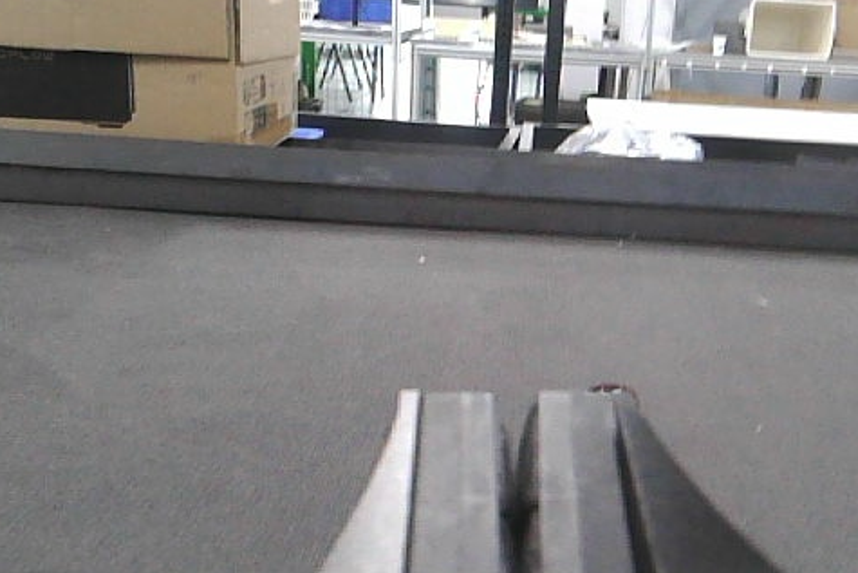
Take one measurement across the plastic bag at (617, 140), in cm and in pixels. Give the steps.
True size ~ 24.2 cm
Edges: (568, 137), (700, 145)
Size in pixels = sqrt((700 - 568)**2 + (145 - 137)**2) = 132 px
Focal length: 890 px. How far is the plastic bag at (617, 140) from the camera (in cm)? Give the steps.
Distance from the camera = focal length * true size / size in pixels = 890 * 24.2 / 132 = 163.2 cm
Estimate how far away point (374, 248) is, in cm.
84.0
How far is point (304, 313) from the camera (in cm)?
67.4
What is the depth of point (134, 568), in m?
0.38
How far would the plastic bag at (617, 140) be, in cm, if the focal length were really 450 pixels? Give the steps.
Distance from the camera = focal length * true size / size in pixels = 450 * 24.2 / 132 = 82.5 cm
